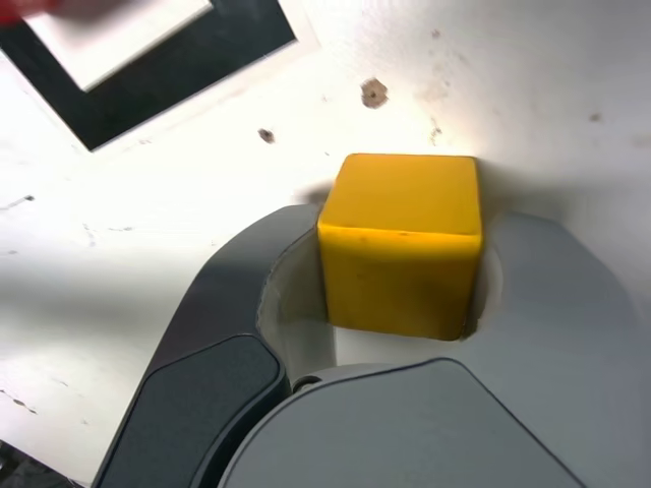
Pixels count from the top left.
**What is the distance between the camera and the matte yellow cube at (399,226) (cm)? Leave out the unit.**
9.7

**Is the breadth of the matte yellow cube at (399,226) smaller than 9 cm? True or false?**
True.

